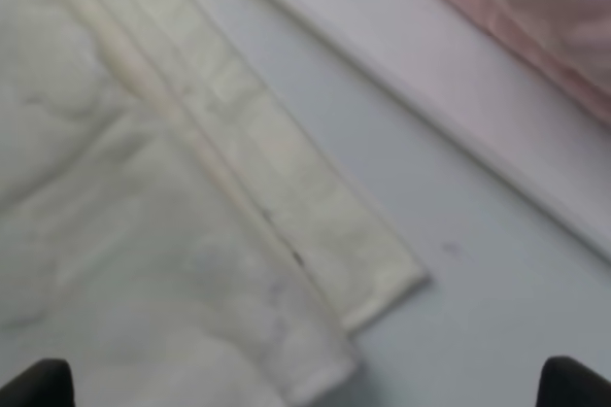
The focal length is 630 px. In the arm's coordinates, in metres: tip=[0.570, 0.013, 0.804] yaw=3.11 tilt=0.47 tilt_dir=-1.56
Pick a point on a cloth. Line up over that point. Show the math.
Cloth: pixel (108, 252)
Spot straight below the gripper: (289, 340)
Offset right in the image ≈ -0.055 m
Offset up in the image ≈ 0.024 m
Image right, in the arm's axes = (cos(yaw), sin(yaw)) = (cos(3.11), sin(3.11)) = (-1.000, 0.032)
Image up, in the arm's axes = (-sin(yaw), cos(yaw)) = (-0.032, -1.000)
Move = offset right * image right + offset up * image up = -0.055 * (-1.000, 0.032) + 0.024 * (-0.032, -1.000) = (0.054, -0.026) m
Target = tip + move = (0.570, 0.013) + (0.054, -0.026) = (0.624, -0.013) m
Length of the move = sqrt(0.054^2 + (-0.026)^2) = 0.060 m
Lined up to begin with (within 0.02 m)? 0.060 >= 0.02, so no
